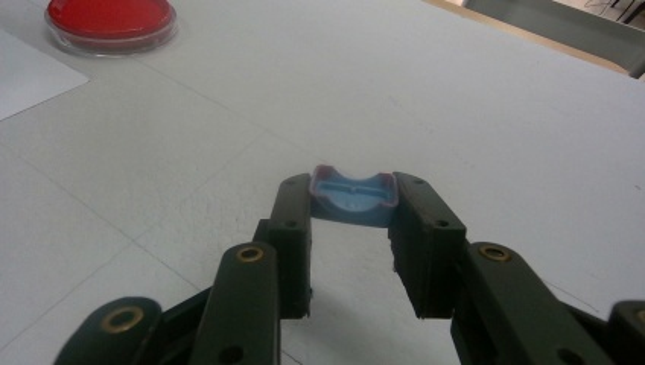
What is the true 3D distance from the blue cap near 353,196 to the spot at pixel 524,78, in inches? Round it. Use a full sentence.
The vector from the blue cap near 353,196 to the spot at pixel 524,78 has a length of 11 in.
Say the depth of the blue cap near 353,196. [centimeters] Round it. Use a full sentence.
From where the picture was taken, the blue cap near 353,196 is about 8 cm away.
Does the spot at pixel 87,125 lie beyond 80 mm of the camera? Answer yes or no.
Yes
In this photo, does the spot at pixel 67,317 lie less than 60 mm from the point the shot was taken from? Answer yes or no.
No
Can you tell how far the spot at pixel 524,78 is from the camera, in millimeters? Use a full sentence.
The camera sees the spot at pixel 524,78 at a depth of 294 mm.
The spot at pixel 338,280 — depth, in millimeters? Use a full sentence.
The spot at pixel 338,280 appears at a camera distance of 140 mm.
